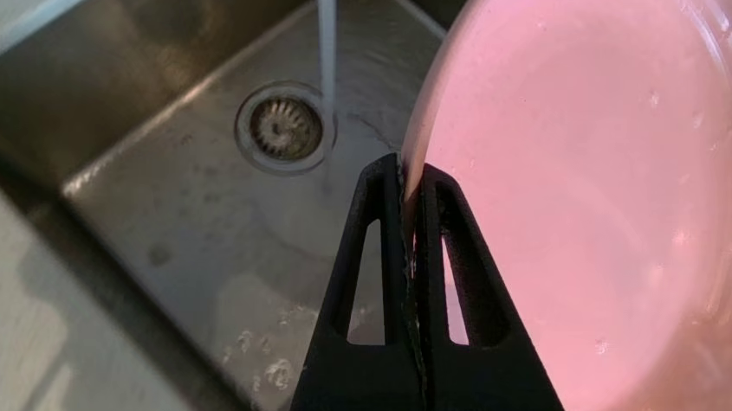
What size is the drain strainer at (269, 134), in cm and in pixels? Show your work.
True size ≈ 10.5 cm
Edges: (239, 147), (320, 113)
Size in the image = √((320 − 239)² + (147 − 113)²) = 88 px
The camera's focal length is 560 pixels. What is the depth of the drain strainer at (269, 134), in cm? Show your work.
Depth = focal length × true size ÷ size in the image = 560 × 10.5 ÷ 88 = 66.8 cm
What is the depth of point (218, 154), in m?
0.65
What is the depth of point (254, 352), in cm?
57.9
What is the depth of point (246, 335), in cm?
58.5
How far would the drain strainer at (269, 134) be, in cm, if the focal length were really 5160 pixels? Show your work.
Depth = focal length × true size ÷ size in the image = 5160 × 10.5 ÷ 88 = 615.7 cm
